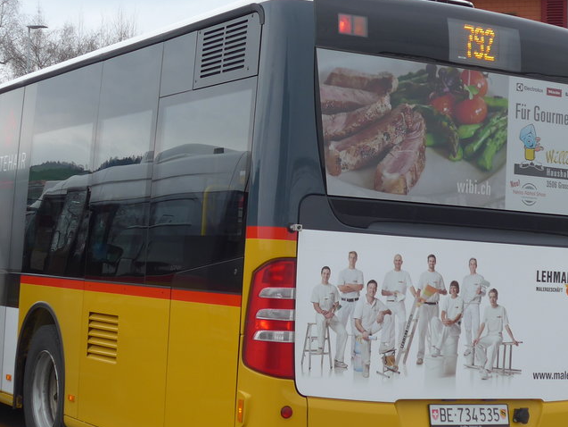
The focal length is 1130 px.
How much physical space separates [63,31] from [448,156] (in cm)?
5161

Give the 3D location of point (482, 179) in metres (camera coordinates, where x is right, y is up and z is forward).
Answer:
(1.13, 0.20, 6.40)

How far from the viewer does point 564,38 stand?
686 centimetres

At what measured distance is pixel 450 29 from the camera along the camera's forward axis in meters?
6.39

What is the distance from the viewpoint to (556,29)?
683 cm

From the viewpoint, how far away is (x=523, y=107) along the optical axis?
21.6 ft

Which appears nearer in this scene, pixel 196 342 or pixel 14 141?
pixel 196 342

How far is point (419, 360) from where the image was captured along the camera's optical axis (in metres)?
6.14

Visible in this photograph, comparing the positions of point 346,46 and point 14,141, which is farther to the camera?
point 14,141

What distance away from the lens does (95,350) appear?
7.51m

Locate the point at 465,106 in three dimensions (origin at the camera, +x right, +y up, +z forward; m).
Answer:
(1.03, 0.61, 6.38)

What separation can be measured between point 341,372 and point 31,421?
3.56 metres

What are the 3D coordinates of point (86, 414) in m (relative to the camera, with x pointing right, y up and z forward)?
(-1.31, -1.33, 7.56)

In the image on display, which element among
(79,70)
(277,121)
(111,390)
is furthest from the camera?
(79,70)

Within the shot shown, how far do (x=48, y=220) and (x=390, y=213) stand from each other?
348cm

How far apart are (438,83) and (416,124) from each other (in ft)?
0.98

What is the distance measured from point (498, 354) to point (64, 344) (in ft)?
10.6

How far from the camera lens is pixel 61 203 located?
8452 mm

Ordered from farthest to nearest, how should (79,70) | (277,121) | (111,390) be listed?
1. (79,70)
2. (111,390)
3. (277,121)

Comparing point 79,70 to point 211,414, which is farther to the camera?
point 79,70

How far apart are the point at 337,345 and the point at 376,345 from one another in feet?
0.77

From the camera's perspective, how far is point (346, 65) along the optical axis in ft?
19.8

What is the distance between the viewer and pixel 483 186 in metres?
6.40
